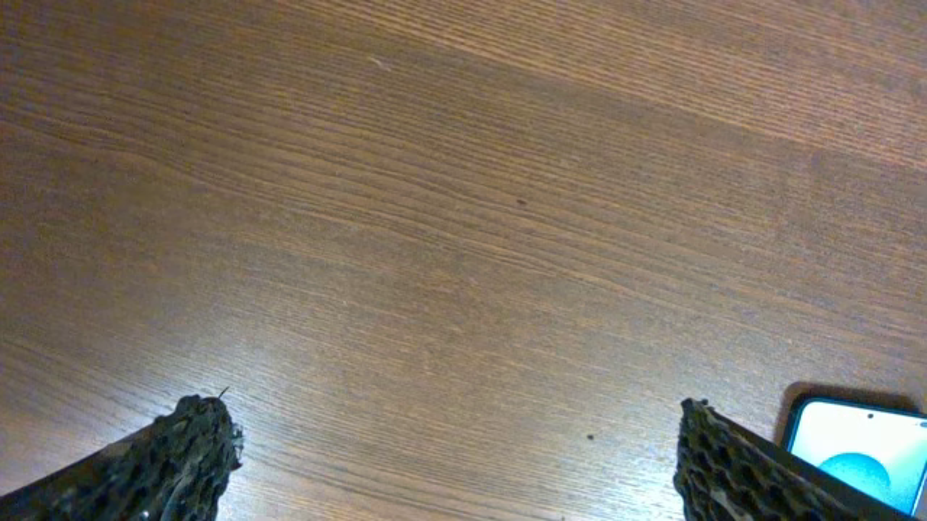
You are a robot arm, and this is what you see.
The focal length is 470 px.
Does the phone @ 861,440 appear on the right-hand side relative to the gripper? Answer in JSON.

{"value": true}

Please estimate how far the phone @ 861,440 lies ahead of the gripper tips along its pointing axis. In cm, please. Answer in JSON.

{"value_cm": 12.4}

